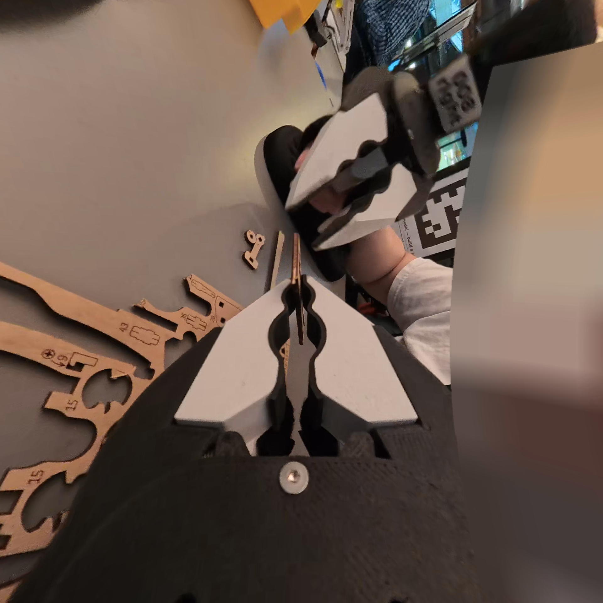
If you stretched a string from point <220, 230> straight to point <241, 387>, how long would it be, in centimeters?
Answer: 13.0cm.
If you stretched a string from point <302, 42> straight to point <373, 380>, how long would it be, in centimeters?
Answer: 62.6cm.
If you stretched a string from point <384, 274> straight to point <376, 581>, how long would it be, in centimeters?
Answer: 40.6cm.
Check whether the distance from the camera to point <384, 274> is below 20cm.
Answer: No.
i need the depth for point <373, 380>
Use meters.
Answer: 0.074m.
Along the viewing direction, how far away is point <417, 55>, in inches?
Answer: 50.6in.
